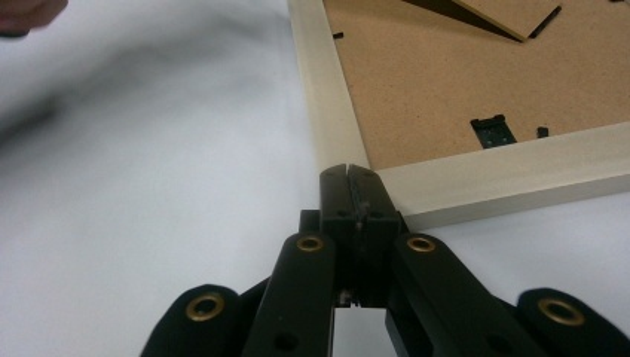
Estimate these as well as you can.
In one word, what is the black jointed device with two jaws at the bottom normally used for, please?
Gripping
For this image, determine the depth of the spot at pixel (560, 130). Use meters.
around 0.143 metres
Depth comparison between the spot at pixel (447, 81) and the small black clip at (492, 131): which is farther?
the spot at pixel (447, 81)
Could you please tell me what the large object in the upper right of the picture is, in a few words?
The back of a picture frame
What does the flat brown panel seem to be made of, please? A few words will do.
Fibreboard or pressed wood
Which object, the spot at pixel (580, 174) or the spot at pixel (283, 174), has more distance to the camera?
the spot at pixel (283, 174)
